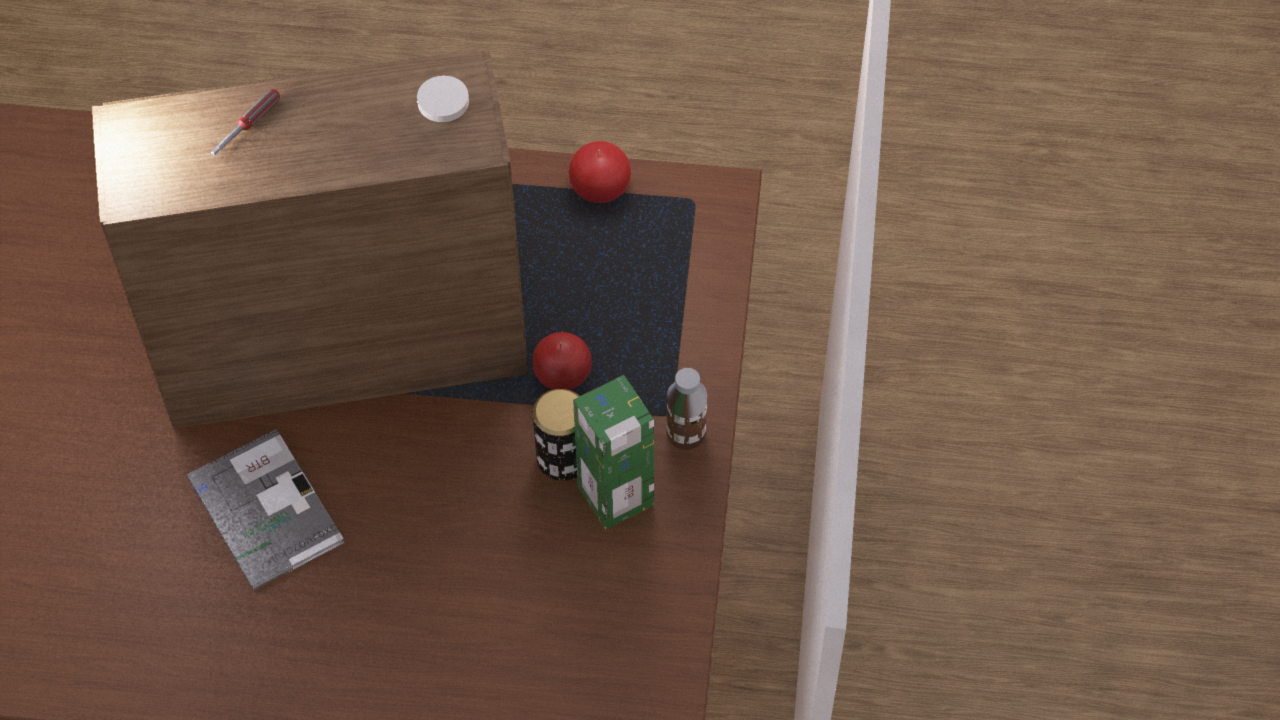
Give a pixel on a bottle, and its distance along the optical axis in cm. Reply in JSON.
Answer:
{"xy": [686, 410], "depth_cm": 282.1}

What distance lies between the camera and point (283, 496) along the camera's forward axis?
2856 millimetres

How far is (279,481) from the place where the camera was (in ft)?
9.406

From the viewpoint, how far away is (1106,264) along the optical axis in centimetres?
381.0

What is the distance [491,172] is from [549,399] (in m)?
0.342

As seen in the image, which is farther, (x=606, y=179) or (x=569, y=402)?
(x=606, y=179)

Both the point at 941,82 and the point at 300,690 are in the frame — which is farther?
the point at 941,82

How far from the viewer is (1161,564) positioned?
351.8 cm

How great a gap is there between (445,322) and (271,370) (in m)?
0.226

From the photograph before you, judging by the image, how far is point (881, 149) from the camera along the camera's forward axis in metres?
3.937

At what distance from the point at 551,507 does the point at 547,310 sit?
291 millimetres

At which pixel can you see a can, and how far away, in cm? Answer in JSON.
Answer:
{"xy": [555, 434], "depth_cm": 277.7}

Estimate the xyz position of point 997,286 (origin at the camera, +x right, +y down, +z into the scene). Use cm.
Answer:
(58.9, -12.1, 378.8)

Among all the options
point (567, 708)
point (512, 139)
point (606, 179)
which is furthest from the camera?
point (512, 139)

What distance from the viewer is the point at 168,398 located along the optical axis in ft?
9.373

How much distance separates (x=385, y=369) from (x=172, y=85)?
1326mm

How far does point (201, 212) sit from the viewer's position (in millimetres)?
2550

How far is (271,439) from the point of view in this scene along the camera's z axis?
9.510 feet

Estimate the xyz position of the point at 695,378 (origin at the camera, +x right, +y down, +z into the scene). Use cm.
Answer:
(6.8, 2.3, 280.2)
